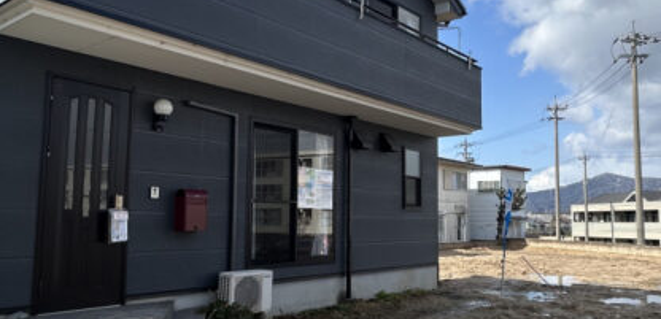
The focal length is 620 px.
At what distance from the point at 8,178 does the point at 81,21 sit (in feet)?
5.18

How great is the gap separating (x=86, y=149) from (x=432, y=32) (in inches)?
343

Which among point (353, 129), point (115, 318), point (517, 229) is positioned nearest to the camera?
point (115, 318)

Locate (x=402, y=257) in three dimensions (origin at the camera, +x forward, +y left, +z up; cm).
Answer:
(1144, -135, -179)

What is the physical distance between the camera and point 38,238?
609 centimetres

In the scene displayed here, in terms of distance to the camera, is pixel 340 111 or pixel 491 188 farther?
pixel 491 188

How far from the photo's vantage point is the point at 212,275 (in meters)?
7.77

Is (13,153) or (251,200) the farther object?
(251,200)

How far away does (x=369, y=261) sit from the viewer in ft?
34.5

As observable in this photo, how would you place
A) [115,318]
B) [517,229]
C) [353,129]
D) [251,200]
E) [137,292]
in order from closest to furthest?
1. [115,318]
2. [137,292]
3. [251,200]
4. [353,129]
5. [517,229]

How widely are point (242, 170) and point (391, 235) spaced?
385 centimetres

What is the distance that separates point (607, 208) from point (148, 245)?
68.5 m

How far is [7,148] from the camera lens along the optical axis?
5.85 m

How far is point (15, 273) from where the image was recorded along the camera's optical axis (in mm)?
5915

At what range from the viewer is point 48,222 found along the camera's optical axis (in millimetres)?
6171

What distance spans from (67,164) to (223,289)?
2.42m

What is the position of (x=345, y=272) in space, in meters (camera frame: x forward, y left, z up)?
(9.98, -0.26, -1.77)

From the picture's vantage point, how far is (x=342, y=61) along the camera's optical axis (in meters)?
8.62

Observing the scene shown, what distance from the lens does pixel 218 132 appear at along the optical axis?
791 cm

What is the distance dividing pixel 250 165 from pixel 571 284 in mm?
9811

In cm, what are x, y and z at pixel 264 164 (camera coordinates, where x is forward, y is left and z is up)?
(867, 89, -5)

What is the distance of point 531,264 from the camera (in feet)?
69.8

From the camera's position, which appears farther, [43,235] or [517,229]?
[517,229]
